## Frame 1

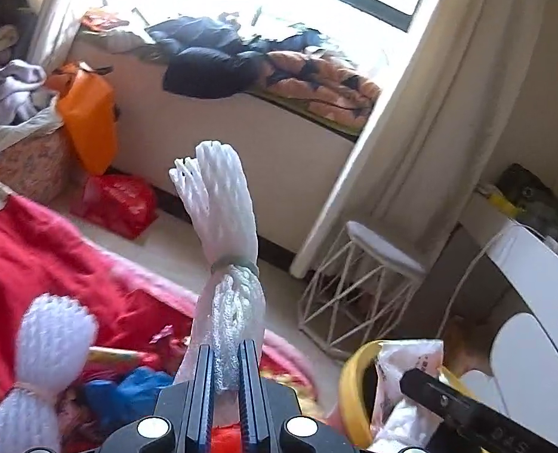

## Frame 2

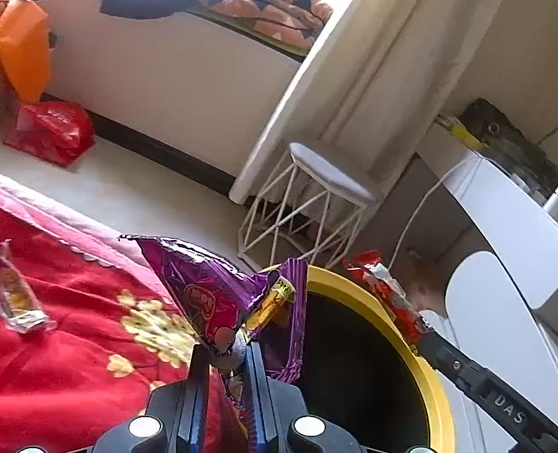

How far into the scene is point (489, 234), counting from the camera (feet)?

2.4 ft

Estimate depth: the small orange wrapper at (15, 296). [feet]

0.6 ft

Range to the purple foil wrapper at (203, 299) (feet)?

0.3 ft

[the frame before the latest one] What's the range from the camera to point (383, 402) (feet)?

0.7 ft

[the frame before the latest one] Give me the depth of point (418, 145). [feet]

4.2 ft

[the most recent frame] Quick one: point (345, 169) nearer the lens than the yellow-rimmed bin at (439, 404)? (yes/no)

No

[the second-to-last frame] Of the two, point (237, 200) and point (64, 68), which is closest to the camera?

Point (237, 200)

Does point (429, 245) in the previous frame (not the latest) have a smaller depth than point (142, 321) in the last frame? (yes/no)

No

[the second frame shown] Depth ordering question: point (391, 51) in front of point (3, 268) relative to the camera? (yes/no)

No

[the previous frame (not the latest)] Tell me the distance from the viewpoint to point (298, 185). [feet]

4.9 ft

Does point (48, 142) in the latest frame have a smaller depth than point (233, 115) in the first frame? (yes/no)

Yes

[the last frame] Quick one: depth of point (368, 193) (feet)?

3.5 ft

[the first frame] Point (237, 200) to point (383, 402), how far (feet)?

0.5 ft

